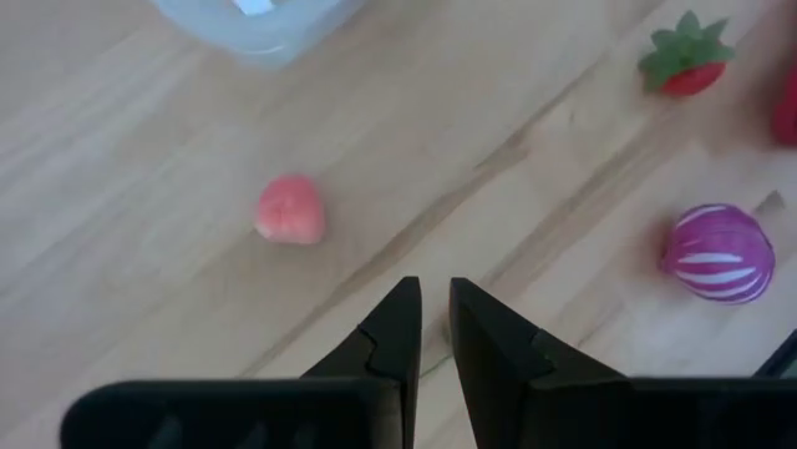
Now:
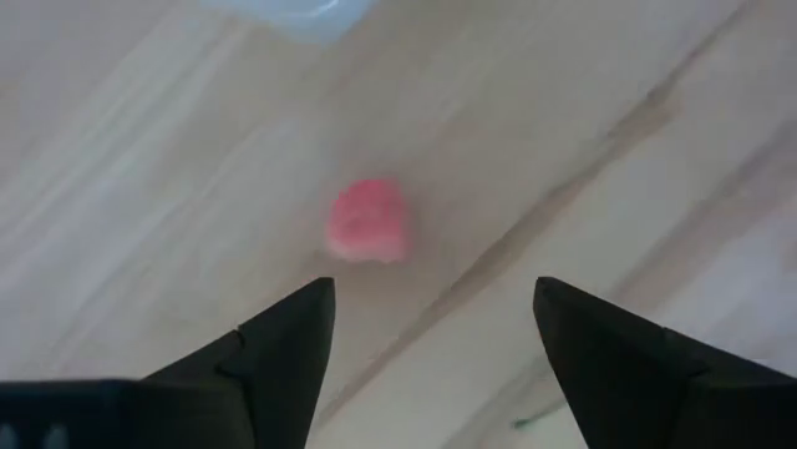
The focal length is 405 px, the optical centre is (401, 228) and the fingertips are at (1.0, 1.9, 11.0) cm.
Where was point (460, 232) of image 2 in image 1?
[367, 225]
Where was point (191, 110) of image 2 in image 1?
[150, 109]
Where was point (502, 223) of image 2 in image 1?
[400, 221]
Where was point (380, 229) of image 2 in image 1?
[300, 218]
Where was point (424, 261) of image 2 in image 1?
[336, 245]
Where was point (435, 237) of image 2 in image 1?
[346, 227]
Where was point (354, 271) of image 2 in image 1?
[277, 250]
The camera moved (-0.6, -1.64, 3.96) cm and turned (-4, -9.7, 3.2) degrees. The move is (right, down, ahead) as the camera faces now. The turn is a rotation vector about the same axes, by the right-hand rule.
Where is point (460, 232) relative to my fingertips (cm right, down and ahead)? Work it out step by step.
Match in image 1: (367, 225)
Lens distortion: small
Corrected for the turn = (367, 225) rotated by (4, 9.7, -3.2) degrees = (435, 197)
Shift in y = 197 - 232 = -35 px
Pixels from centre = 197 - 228 = -31 px
Depth = (focal length * move down - pixels from centre * move ahead) / shift = (405 * (-1.64) - (-31) * 3.96) / (-35) = (-664.2 - (-122.76)) / (-35) = -541.44 / (-35) = 15.5 cm
Right of the camera = (x - centre x) * depth / focal length = (460 - 401) * 15.5 / 405 = 2.3 cm
Down from the camera = (y - centre y) * depth / focal length = (232 - 228) * 15.5 / 405 = 0.2 cm
From the fingertips = (right, down, depth) - fingertips = (2.3, 0.2, 15.5) - (1.0, 1.9, 11.0) = (1.3, -1.7, 4.5) cm
Between the fingers? no
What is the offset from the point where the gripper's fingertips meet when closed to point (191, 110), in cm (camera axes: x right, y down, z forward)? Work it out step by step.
Match in image 1: (150, 109)
Lens distortion: small
Corrected for the turn = (150, 109) rotated by (4, 9.7, -3.2) degrees = (226, 101)
Shift in x = 226 - 191 = 35 px
Pixels from centre = 226 - 401 = -175 px
Depth = (focal length * move right - pixels from centre * move ahead) / shift = (405 * (-0.6) - (-175) * 3.96) / 35 = (-243 - (-693)) / 35 = 450 / 35 = 12.9 cm
Right of the camera = (x - centre x) * depth / focal length = (191 - 401) * 12.9 / 405 = -6.7 cm
Down from the camera = (y - centre y) * depth / focal length = (110 - 228) * 12.9 / 405 = -3.8 cm
From the fingertips = (right, down, depth) - fingertips = (-6.7, -3.8, 12.9) - (1.0, 1.9, 11.0) = (-7.7, -5.7, 1.9) cm
Between the fingers? no
